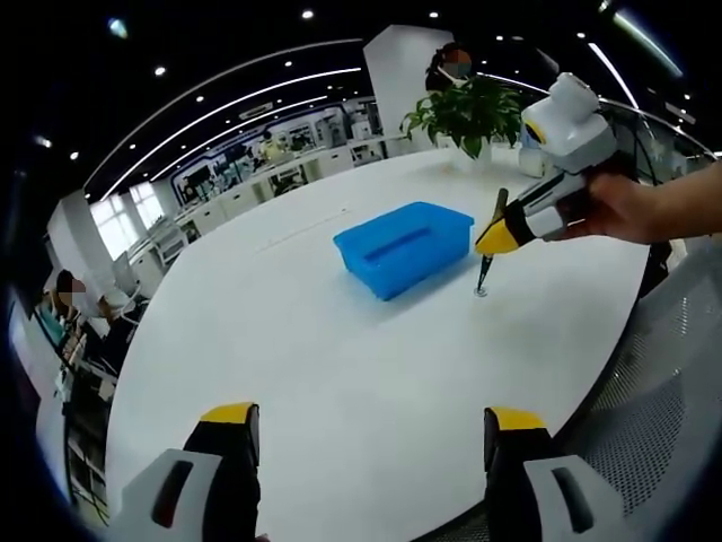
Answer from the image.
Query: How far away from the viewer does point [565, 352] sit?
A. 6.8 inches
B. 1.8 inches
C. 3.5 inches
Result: A.
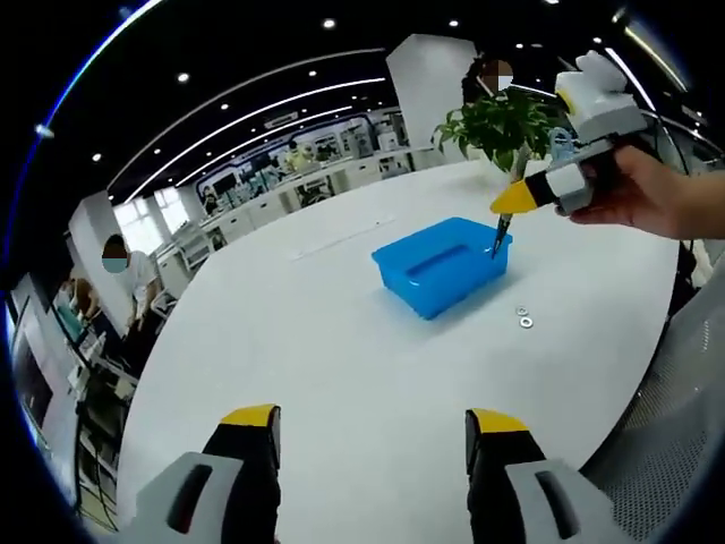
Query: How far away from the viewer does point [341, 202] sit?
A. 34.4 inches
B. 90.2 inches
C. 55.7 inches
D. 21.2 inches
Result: A.
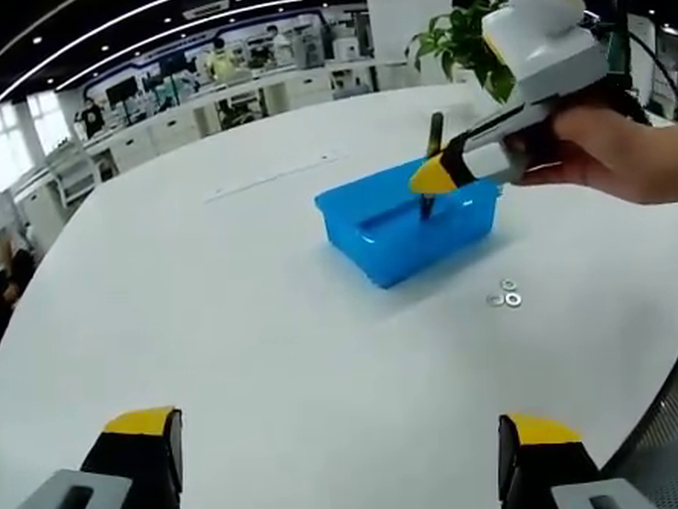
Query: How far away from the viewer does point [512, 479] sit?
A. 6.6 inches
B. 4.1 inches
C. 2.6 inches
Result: C.
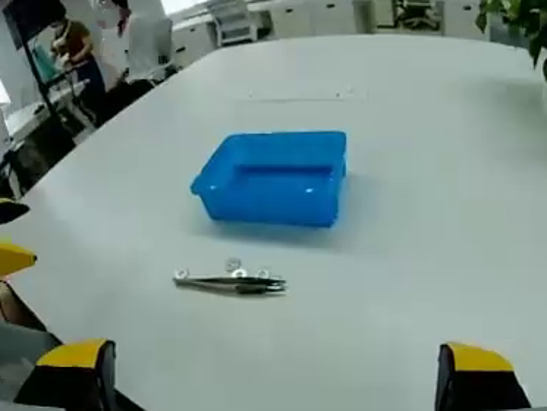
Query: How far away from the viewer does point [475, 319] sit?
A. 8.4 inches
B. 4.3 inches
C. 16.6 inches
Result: A.
